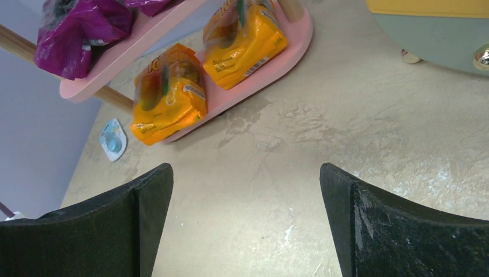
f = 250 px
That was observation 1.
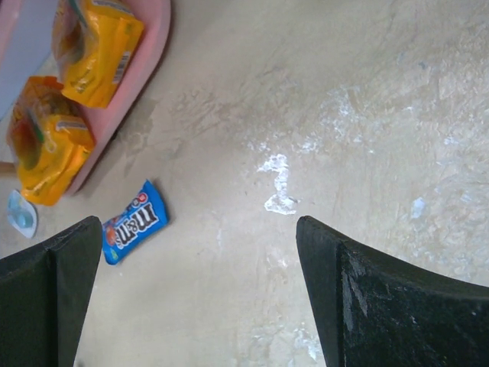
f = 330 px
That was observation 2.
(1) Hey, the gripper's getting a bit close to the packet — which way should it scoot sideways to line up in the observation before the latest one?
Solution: left
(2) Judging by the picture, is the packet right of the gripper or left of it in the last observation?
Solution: left
